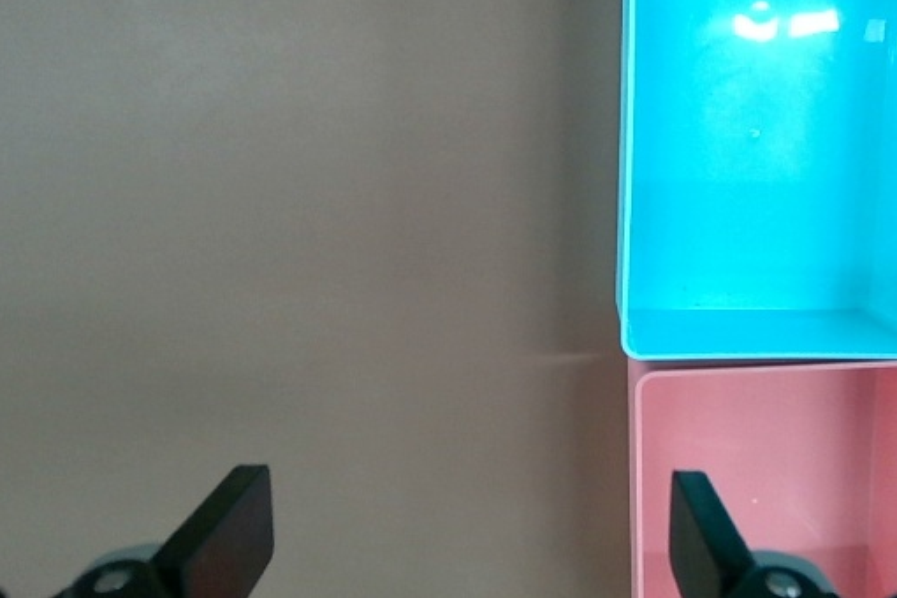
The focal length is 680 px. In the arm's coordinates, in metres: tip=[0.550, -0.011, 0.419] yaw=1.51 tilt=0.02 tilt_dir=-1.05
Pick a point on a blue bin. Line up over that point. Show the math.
Blue bin: at (799, 335)
Where the gripper would land: (512, 245)
Gap right in the picture: about 0.224 m
Gap up in the picture: about -0.064 m
Picture right, in the arm's axes = (cos(yaw), sin(yaw)) = (cos(1.51), sin(1.51)) = (0.061, 0.998)
Picture up, in the arm's axes = (-sin(yaw), cos(yaw)) = (-0.998, 0.061)
Move = gap right * picture right + gap up * picture up = 0.224 * (0.061, 0.998) + (-0.064) * (-0.998, 0.061) = (0.078, 0.220) m
Target = tip + move = (0.550, -0.011) + (0.078, 0.220) = (0.628, 0.209) m
Distance to move = sqrt(0.078^2 + 0.220^2) = 0.233 m
Lined up before moving (within 0.02 m)? 0.233 >= 0.02, so no
